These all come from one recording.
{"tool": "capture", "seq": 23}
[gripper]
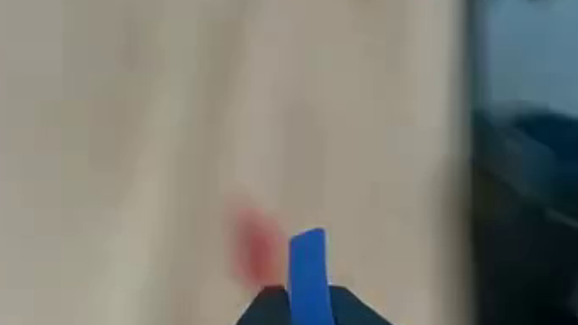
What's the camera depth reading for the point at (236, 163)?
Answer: I'd estimate 344 millimetres.
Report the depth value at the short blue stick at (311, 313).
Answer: 90 millimetres.
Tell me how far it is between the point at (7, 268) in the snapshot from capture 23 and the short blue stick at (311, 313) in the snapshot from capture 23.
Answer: Approximately 246 millimetres.
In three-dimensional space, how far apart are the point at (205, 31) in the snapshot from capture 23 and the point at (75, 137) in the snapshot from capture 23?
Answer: Somewhere around 118 millimetres.
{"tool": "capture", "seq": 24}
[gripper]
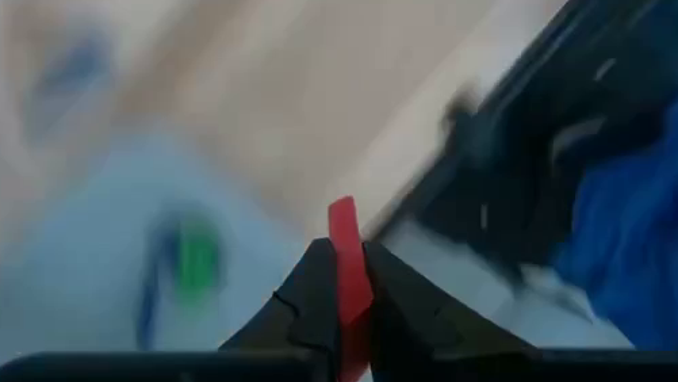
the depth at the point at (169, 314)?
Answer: 271 millimetres or so.
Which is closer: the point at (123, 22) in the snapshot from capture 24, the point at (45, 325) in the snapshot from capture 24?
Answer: The point at (123, 22) in the snapshot from capture 24 is in front.
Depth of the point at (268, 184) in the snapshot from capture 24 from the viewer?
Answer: Somewhere near 268 millimetres.
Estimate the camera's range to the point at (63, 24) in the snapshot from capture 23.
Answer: The camera is 354 millimetres from the point at (63, 24) in the snapshot from capture 23.
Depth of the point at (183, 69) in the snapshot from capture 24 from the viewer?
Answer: Roughly 225 millimetres.
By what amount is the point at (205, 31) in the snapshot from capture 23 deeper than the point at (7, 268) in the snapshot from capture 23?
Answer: 102 millimetres farther.
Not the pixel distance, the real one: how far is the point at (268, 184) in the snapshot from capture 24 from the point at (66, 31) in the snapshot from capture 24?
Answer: 132 millimetres
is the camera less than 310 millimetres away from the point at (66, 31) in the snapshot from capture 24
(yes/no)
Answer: yes
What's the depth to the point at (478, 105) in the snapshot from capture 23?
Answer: I'd say 419 millimetres.
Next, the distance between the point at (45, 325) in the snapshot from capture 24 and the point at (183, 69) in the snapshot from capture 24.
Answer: roughly 168 millimetres
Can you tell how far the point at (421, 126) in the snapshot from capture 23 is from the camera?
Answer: It's about 396 millimetres away.
